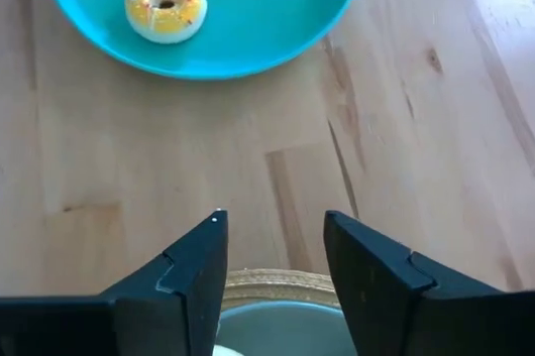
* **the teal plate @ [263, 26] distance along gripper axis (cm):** 14.0
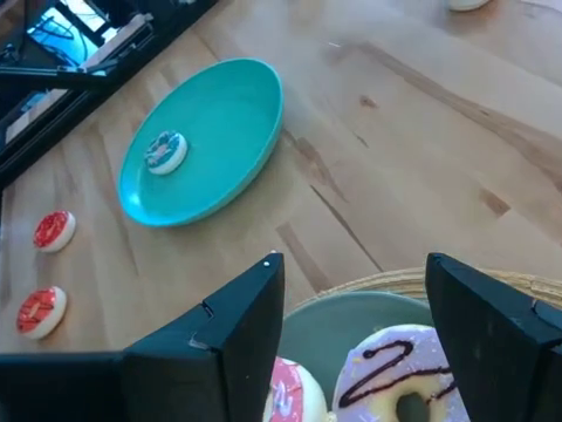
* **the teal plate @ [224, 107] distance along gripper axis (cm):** 32.9
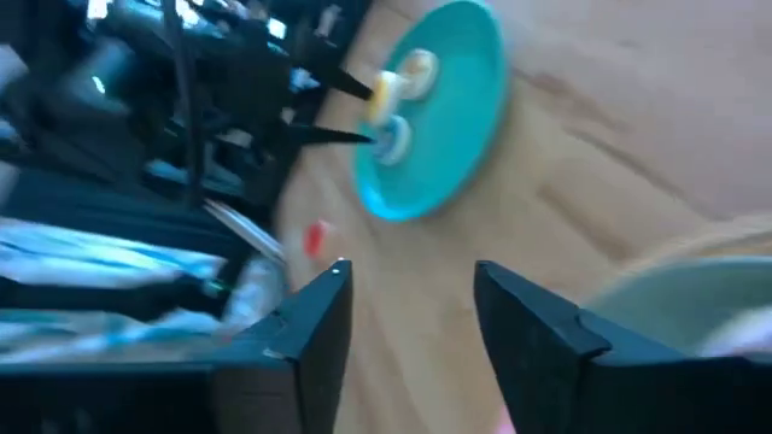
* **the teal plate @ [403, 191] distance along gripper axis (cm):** 25.5
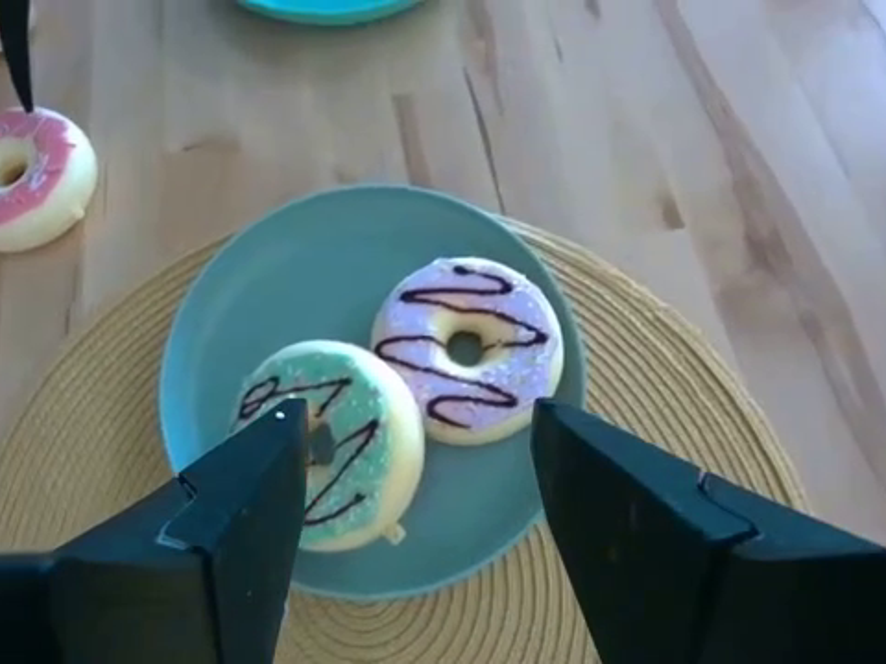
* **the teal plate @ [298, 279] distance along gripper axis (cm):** 19.0
